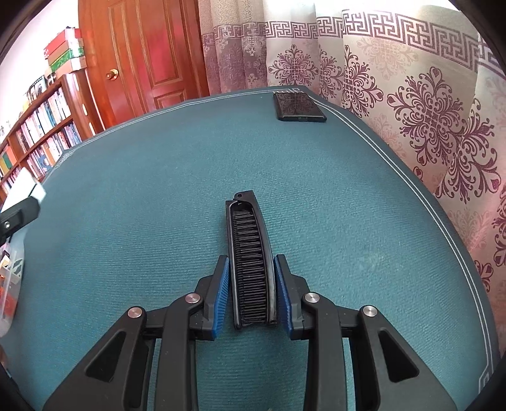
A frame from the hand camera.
width of the black comb more than 2 inches?
Options: No | Yes
No
If a person carried the black comb to the dark phone, would they be moving it farther from the camera or closer to the camera?
Options: farther | closer
farther
Considering only the image's vertical axis, to reach the black comb, which way does the dark phone need to move?
Options: down | up
down
